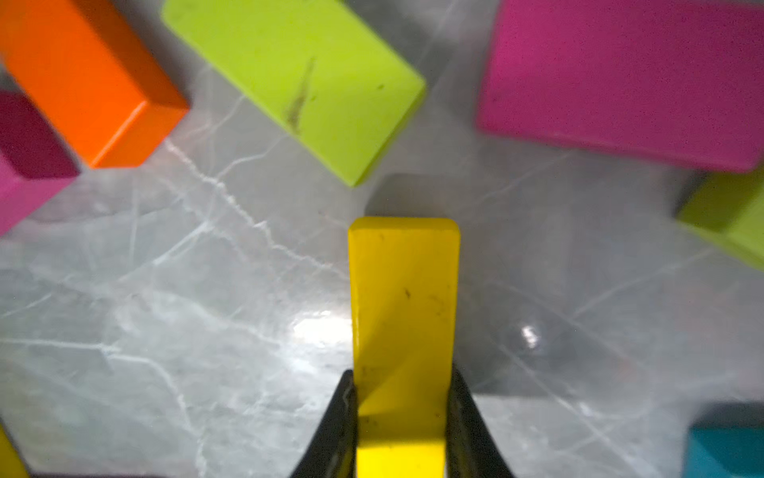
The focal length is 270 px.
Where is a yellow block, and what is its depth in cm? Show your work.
Location: (404, 253)
Opposite edges: (353, 347), (453, 347)
Size in pixels = 453 - 353 = 100 px
Actual size ≈ 2.9 cm
Distance = focal length * actual size / size in pixels = 270 * 2.9 / 100 = 7.8 cm
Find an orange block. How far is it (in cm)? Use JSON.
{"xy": [75, 57], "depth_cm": 7.0}
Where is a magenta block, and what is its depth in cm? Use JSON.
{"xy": [619, 77], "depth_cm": 5.9}
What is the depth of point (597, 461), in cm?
9.7
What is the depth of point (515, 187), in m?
0.078
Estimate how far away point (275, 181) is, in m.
0.086
